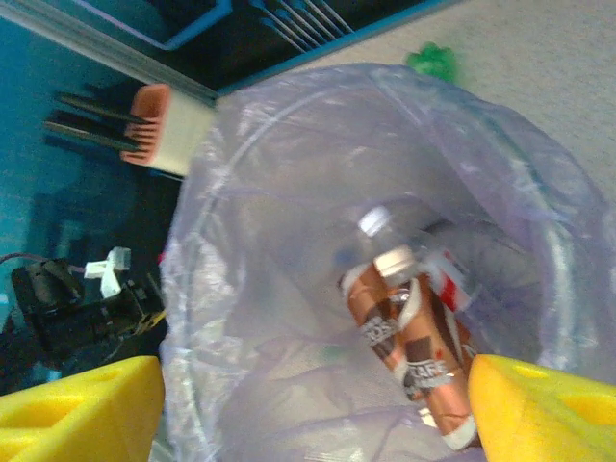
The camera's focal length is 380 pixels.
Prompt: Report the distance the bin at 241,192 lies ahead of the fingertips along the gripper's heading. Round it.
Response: Something like 0.20 meters.

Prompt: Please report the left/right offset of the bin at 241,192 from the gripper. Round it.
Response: About 0.05 meters left, I think.

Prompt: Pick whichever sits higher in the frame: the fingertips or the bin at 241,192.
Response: The bin at 241,192 is higher in the frame.

